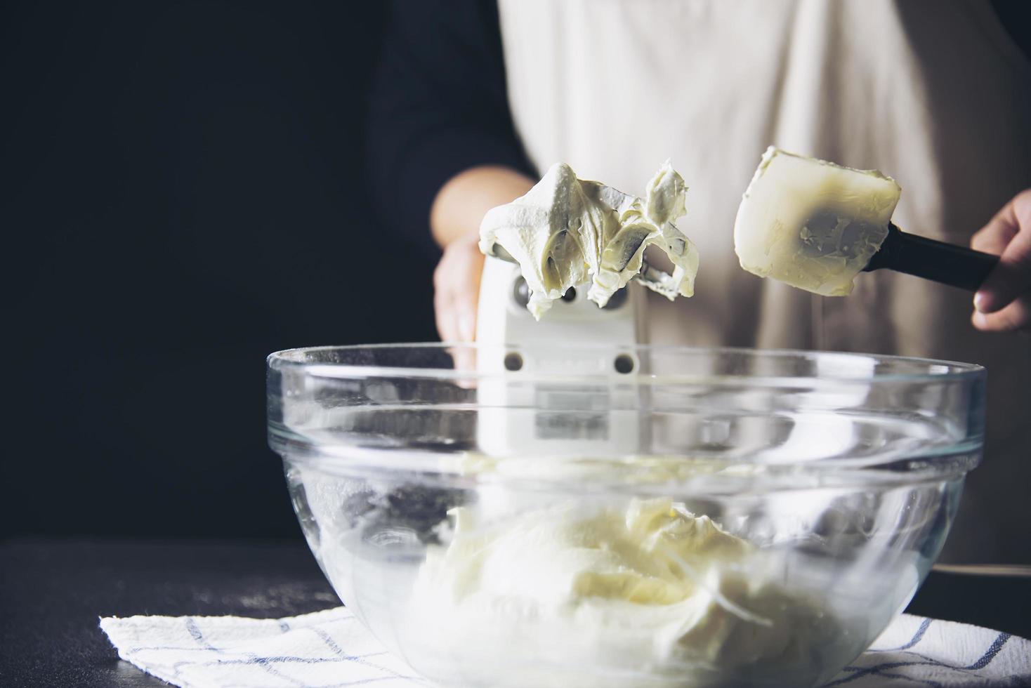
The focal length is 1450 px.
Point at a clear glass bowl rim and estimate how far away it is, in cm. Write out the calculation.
Location: (647, 378)
Endpoints: (271, 363), (982, 373)
Span in pixels = sqrt((982 - 271)**2 + (373 - 363)**2) = 711 px
Real span ~ 23.3 cm
Distance = focal length * real span / span in pixels = 1450 * 23.3 / 711 = 47.5 cm
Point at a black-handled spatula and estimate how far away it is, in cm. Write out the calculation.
Location: (932, 260)
Endpoints: (878, 249), (991, 271)
Span in pixels = sqrt((991 - 878)**2 + (271 - 249)**2) = 115 px
Real span ~ 4.3 cm
Distance = focal length * real span / span in pixels = 1450 * 4.3 / 115 = 54.2 cm
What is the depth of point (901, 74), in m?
0.739
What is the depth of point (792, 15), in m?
0.754
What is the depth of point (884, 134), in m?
0.752
